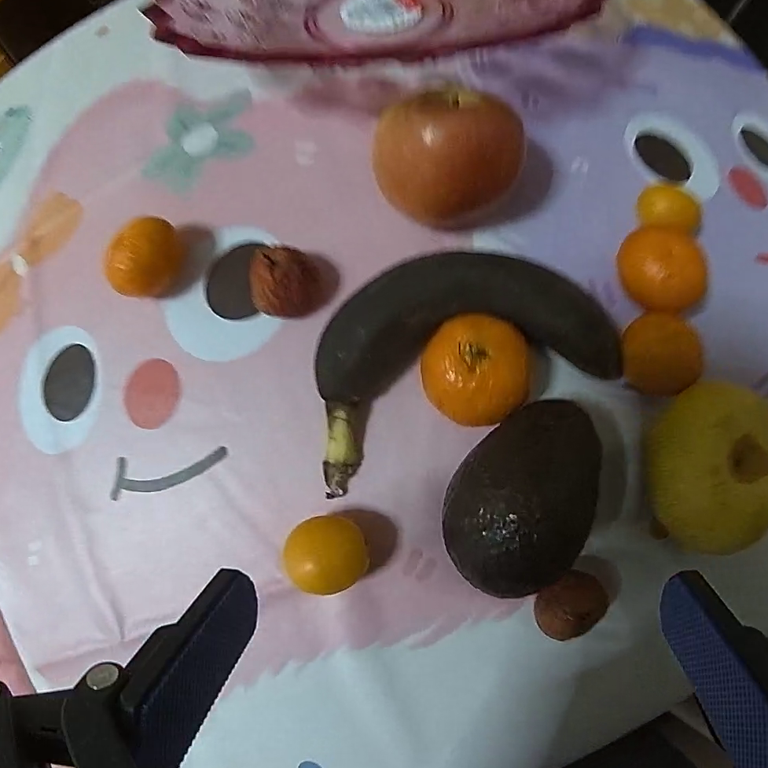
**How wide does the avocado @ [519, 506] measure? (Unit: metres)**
Roughly 0.075 m.

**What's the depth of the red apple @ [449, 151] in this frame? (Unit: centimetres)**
The camera is 16.7 cm from the red apple @ [449, 151].

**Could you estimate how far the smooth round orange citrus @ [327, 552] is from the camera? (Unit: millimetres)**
Roughly 181 mm.

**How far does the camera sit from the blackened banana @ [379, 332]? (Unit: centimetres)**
18.8 cm from the camera.

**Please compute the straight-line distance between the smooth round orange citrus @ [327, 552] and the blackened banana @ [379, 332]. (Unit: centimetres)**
Around 8.9 cm.

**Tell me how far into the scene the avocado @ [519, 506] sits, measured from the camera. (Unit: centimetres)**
It's roughly 16.5 cm from the lens.

